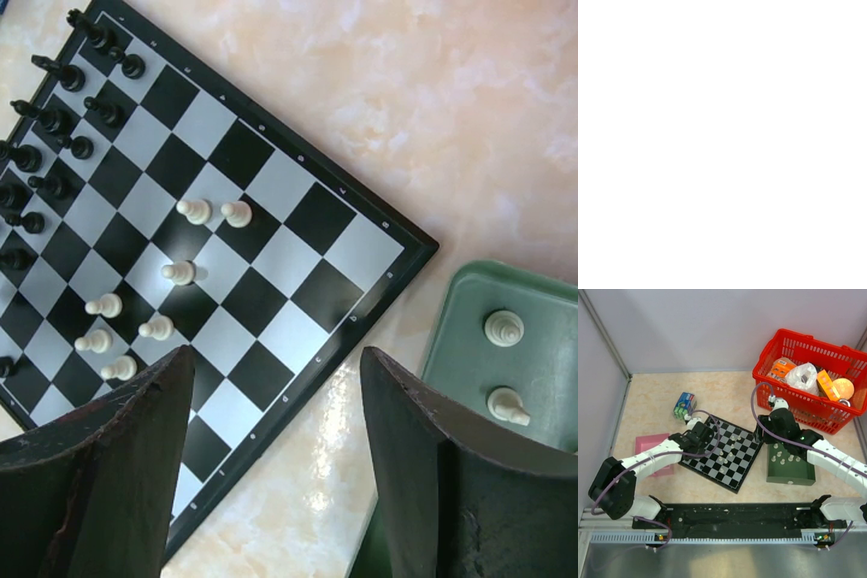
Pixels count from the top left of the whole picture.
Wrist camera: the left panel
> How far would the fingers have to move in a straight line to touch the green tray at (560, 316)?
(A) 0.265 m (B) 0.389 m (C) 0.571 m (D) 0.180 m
(D)
